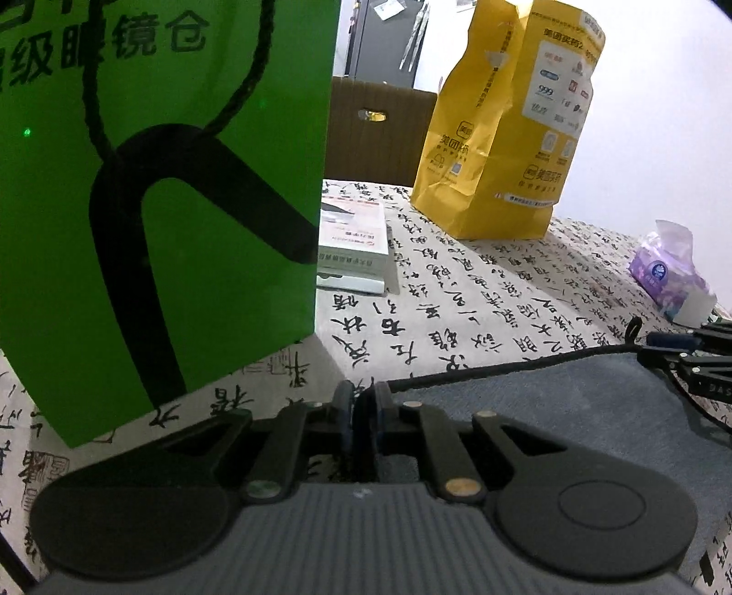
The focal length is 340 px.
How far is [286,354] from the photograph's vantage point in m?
0.199

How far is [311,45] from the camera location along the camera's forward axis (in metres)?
0.112

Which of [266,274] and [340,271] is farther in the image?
[340,271]

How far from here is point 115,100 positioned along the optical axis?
0.075m

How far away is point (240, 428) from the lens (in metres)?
0.082

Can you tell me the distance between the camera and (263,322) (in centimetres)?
18.2

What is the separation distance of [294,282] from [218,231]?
0.058 m

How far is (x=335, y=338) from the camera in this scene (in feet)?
0.716

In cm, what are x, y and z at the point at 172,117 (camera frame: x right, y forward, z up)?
(-6.8, 9.4, 6.7)

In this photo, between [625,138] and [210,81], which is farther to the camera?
[625,138]

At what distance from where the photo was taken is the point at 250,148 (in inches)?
4.91

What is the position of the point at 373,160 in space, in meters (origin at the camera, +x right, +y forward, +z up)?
(0.030, 1.009, 0.456)

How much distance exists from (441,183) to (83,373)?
15.37 inches

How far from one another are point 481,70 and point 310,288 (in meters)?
0.318

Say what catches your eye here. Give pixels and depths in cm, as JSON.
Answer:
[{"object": "green paper bag", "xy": [160, 206], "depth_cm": 11.0}, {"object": "calligraphy tablecloth", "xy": [457, 297], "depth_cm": 28.0}, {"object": "grey-blue towel", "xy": [549, 402], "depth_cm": 18.3}, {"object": "yellow paper bag", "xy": [507, 128], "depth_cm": 29.5}, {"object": "white box", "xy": [352, 242], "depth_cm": 27.8}]

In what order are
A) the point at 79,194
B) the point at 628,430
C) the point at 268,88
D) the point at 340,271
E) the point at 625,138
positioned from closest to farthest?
the point at 79,194
the point at 268,88
the point at 628,430
the point at 340,271
the point at 625,138

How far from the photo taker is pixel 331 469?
0.471 ft

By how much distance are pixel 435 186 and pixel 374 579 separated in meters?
0.409
